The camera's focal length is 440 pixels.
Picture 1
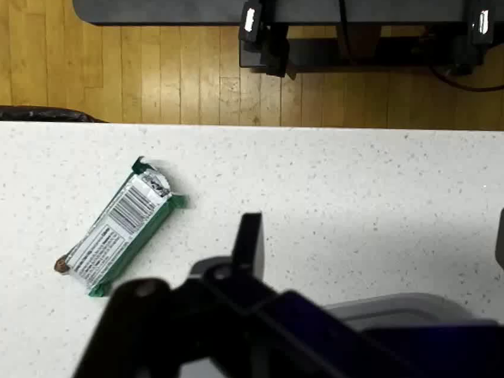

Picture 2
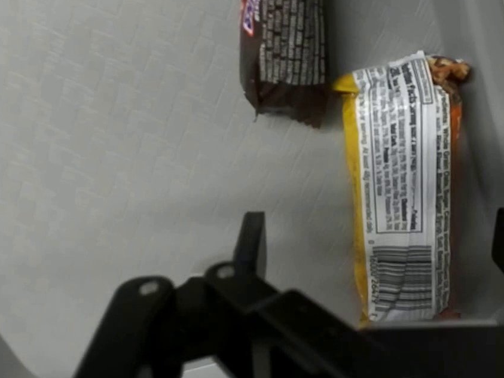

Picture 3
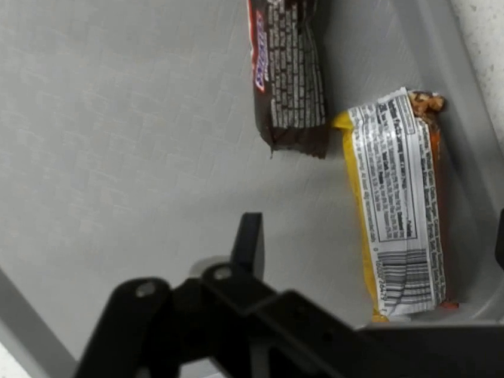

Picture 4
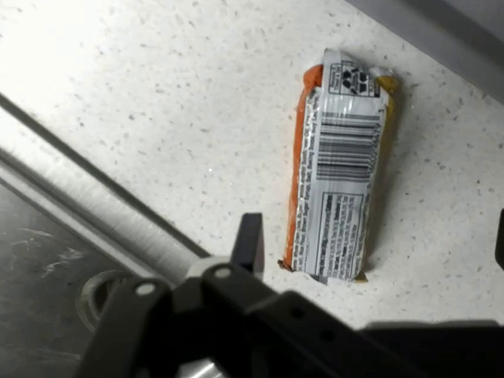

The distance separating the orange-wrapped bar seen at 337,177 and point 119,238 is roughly 142 mm.
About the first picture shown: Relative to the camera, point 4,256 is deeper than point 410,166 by 90 mm.
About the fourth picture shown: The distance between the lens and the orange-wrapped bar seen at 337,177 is 195 mm.
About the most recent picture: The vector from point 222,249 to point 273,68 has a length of 110 mm.
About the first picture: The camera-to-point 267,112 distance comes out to 1218 mm.
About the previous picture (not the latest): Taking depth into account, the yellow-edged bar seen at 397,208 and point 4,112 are 206 mm apart.
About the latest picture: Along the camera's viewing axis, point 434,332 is 89 mm out.
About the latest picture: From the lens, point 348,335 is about 81 mm away.
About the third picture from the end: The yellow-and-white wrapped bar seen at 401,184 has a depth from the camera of 158 mm.
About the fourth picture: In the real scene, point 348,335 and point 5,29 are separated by 215 mm, point to point.
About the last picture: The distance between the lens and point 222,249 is 258 mm.
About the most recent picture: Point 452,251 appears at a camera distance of 234 mm.
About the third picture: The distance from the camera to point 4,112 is 241 mm.
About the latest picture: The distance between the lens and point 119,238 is 268 mm.
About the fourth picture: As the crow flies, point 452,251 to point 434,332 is 163 mm.
